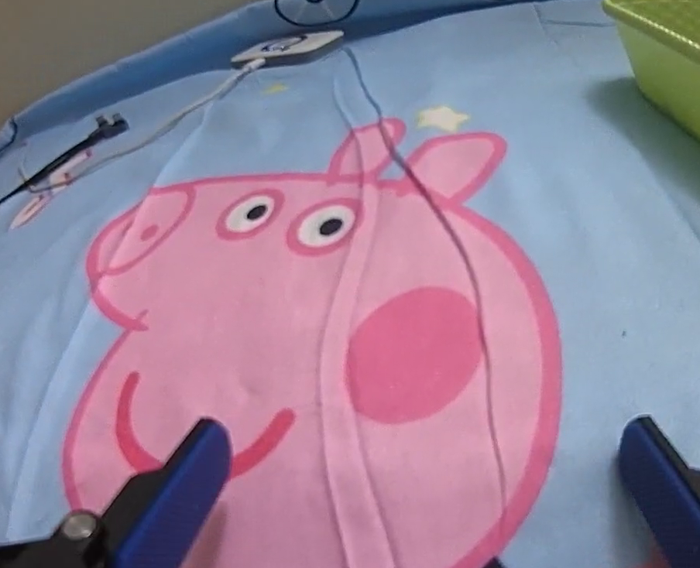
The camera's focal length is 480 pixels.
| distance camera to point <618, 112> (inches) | 8 |
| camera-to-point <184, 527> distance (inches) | 4 |
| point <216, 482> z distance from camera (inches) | 4 |
